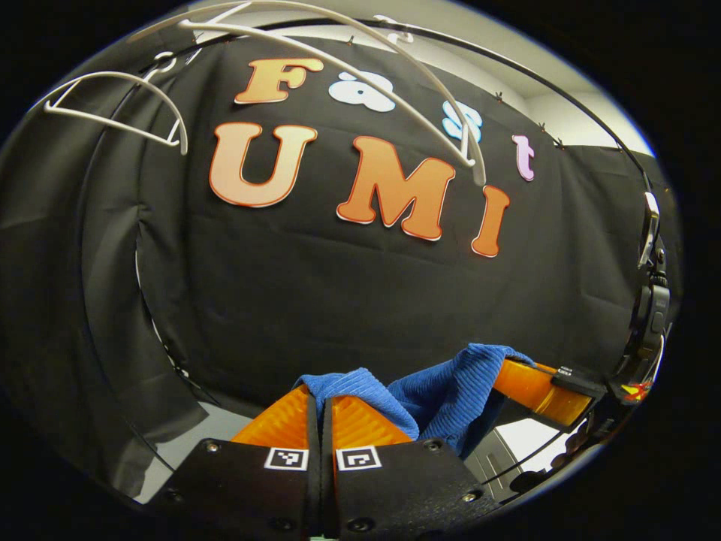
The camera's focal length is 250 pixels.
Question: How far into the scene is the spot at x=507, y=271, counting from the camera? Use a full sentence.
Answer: In camera coordinates, the spot at x=507, y=271 has a depth of 0.788 metres.

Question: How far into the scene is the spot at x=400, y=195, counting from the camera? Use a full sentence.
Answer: In camera coordinates, the spot at x=400, y=195 has a depth of 0.682 metres.

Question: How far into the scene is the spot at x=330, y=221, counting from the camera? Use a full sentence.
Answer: In camera coordinates, the spot at x=330, y=221 has a depth of 0.666 metres.

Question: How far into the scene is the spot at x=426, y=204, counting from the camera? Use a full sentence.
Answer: In camera coordinates, the spot at x=426, y=204 has a depth of 0.698 metres.

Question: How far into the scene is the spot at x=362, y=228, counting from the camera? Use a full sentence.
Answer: In camera coordinates, the spot at x=362, y=228 has a depth of 0.685 metres.

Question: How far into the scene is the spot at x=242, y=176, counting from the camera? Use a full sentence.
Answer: In camera coordinates, the spot at x=242, y=176 has a depth of 0.593 metres.

